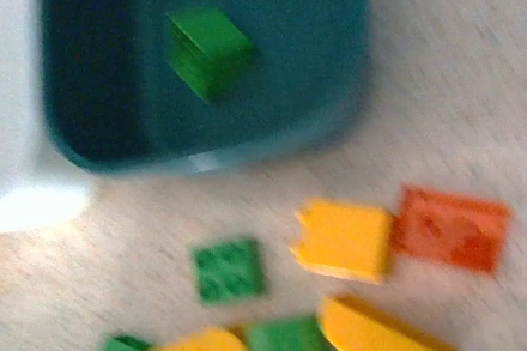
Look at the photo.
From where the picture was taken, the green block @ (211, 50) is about 9.5 inches away.
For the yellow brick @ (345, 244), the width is 1.5 inches.
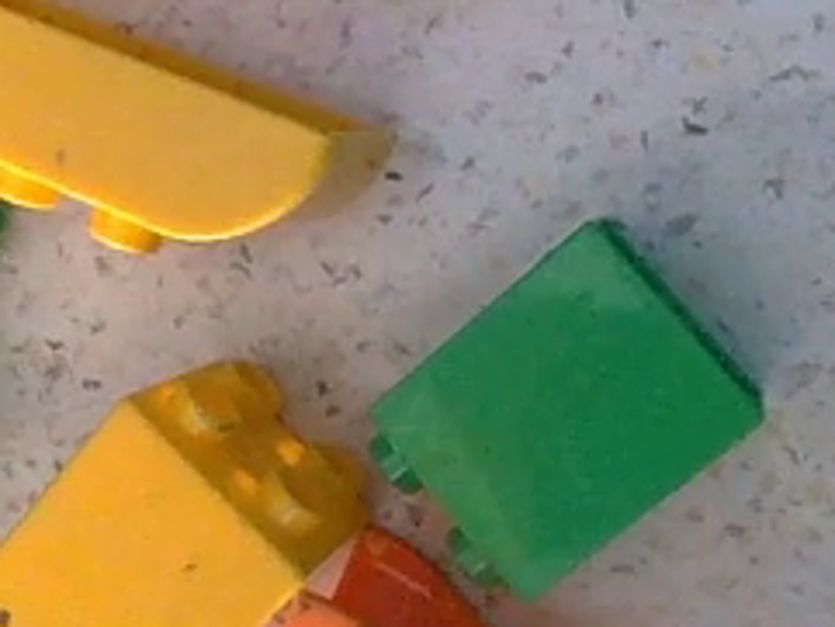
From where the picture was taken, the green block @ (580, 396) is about 6.5 inches away.
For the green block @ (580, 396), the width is 1.5 inches.
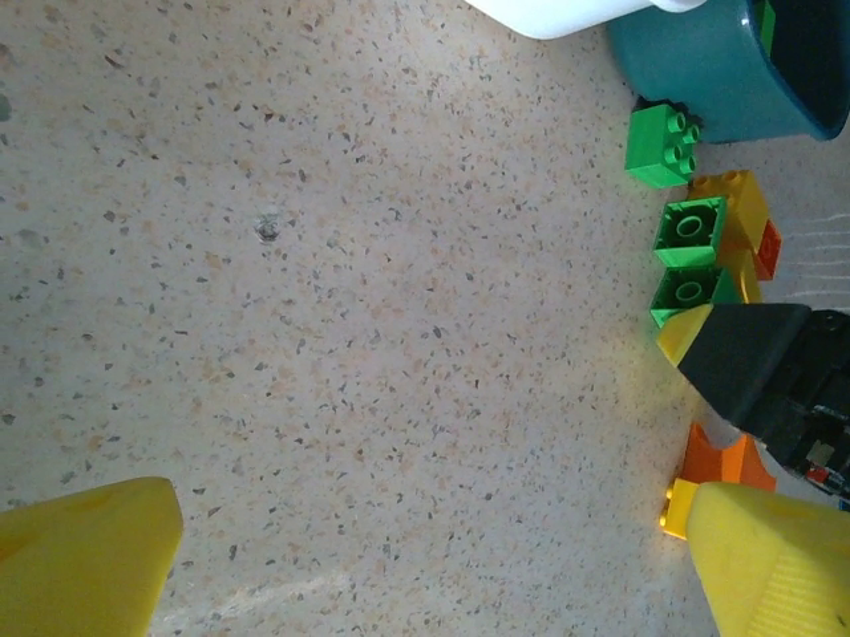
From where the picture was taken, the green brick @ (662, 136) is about 10.0 inches away.
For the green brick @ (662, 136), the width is 1.4 inches.
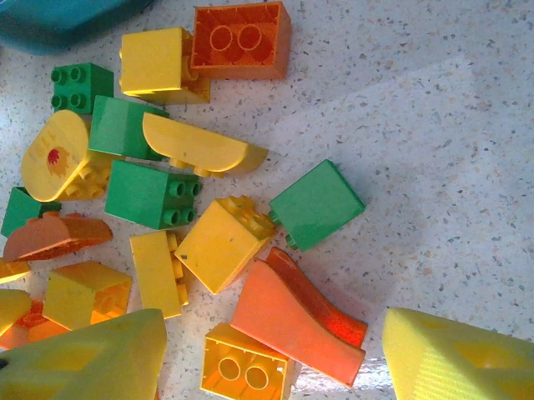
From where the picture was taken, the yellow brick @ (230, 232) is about 6.3 inches away.
